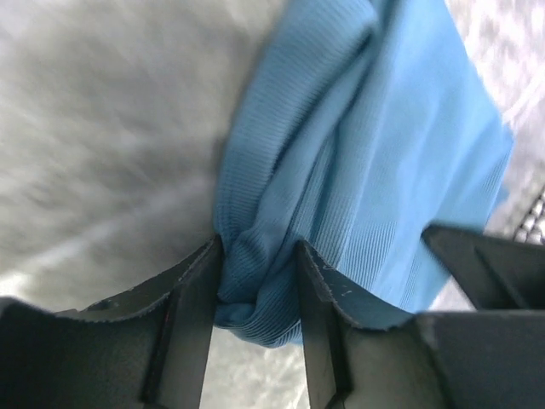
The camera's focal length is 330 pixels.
Input: Which is nearer to the camera, would you say: the surface at (73, 197) or the surface at (177, 338)? Tell me briefly.
Output: It looks like the surface at (177, 338) is nearer.
Input: Which is nearer to the camera, would you say: the surface at (398, 113) or the surface at (62, 202)? Tell me briefly.
Output: It looks like the surface at (62, 202) is nearer.
Input: Which is nearer to the camera, would you say: the surface at (255, 125) or the surface at (103, 46)? Tell me briefly.
Output: It looks like the surface at (103, 46) is nearer.
Input: How far back from the lens is the surface at (37, 243) (centimetres)? Tell me briefly.
Output: Depth: 11.1 cm.
Input: Find the distance between the surface at (37, 243) and the surface at (73, 197). (Unit: centimetres) Tell me briefly.
Output: I'd say 2.0 cm.
